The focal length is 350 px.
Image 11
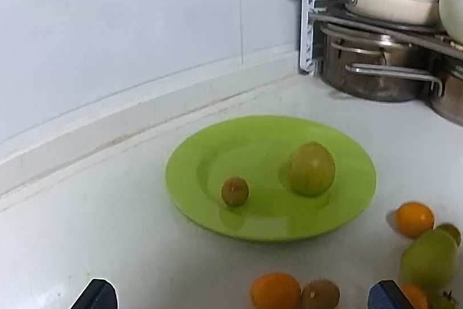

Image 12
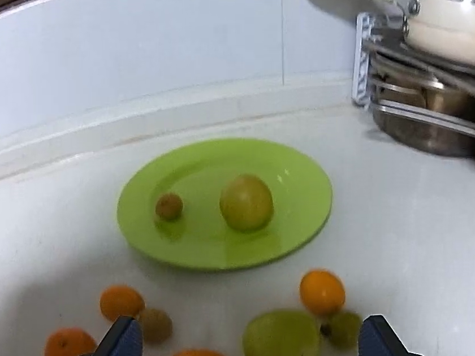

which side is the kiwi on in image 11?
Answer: right
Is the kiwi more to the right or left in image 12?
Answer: left
